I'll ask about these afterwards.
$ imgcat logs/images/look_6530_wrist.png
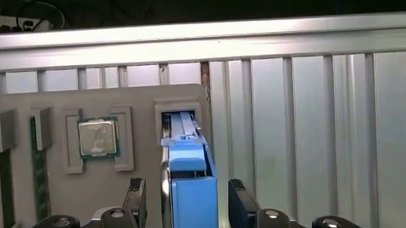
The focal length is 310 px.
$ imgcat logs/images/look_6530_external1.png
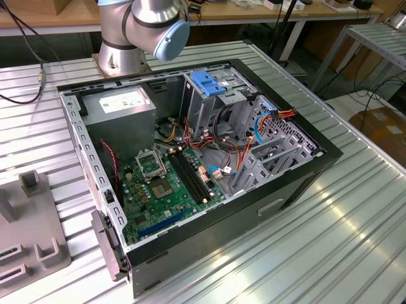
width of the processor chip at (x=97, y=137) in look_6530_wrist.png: 35 mm
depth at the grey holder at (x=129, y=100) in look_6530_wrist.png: 292 mm
